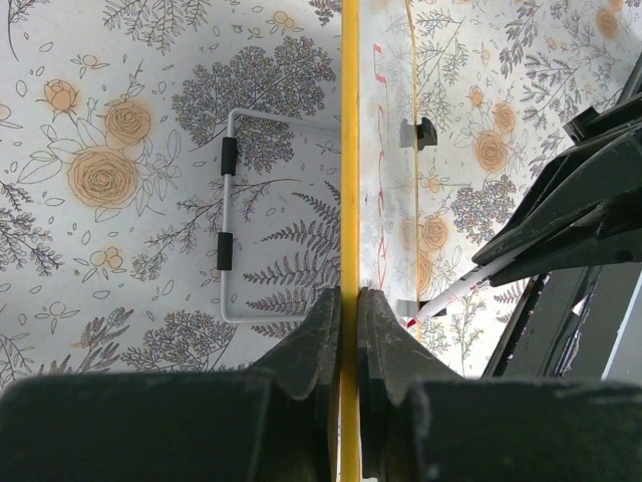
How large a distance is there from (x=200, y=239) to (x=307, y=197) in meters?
0.085

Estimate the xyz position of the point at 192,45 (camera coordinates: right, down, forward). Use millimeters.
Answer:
(-91, -138, 316)

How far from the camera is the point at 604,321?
43.6cm

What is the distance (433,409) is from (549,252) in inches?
8.36

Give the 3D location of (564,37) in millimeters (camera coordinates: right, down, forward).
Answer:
(271, -227, 456)

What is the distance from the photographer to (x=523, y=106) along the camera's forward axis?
42.4 cm

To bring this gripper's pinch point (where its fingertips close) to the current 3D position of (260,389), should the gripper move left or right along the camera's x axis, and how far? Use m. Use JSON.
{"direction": "left", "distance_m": 0.018}

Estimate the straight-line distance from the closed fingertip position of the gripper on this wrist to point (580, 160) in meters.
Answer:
0.149

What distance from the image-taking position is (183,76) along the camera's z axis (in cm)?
31.2

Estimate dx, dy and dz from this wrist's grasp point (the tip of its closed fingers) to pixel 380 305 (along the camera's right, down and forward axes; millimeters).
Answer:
(5, -2, -28)

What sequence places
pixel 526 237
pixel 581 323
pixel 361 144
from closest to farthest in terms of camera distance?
pixel 361 144
pixel 526 237
pixel 581 323

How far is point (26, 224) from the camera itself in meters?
0.274

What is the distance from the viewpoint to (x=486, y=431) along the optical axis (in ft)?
0.101

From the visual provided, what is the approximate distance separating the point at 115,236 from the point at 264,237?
0.096 metres

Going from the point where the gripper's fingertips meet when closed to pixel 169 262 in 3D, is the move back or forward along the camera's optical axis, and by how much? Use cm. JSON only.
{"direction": "forward", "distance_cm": 15.0}

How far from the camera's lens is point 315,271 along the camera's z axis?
13.08 inches

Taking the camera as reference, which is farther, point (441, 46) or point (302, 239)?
point (441, 46)

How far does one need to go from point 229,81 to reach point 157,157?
7.6 cm

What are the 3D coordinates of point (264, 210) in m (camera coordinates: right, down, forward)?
(-0.041, -0.022, 0.323)

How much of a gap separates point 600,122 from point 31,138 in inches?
12.87

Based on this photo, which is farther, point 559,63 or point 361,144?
point 559,63

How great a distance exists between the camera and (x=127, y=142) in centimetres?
29.6

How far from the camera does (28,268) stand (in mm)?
272

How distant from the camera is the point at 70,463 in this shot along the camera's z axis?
3.2 centimetres

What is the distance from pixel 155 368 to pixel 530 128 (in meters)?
0.402

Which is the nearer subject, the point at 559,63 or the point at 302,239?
the point at 302,239

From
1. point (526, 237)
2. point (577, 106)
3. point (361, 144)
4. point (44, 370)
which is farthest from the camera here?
point (577, 106)
